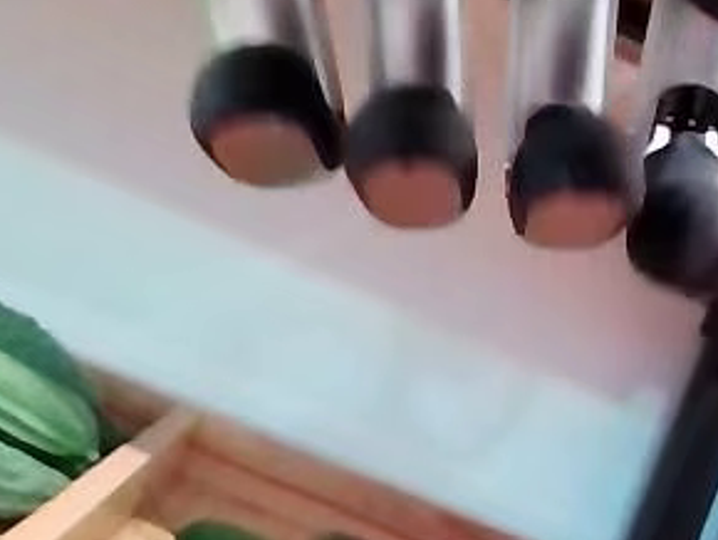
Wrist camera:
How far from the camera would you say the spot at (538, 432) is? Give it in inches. It's 22.3 inches away.
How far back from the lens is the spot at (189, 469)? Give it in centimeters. Roughly 48.5 centimeters.
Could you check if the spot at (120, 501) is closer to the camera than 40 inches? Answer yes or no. yes
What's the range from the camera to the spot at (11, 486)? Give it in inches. Roughly 14.5 inches.
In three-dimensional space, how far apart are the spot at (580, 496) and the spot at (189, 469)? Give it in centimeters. My estimate is 29.2 centimeters.
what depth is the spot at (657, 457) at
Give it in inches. Estimated at 21.9 inches.
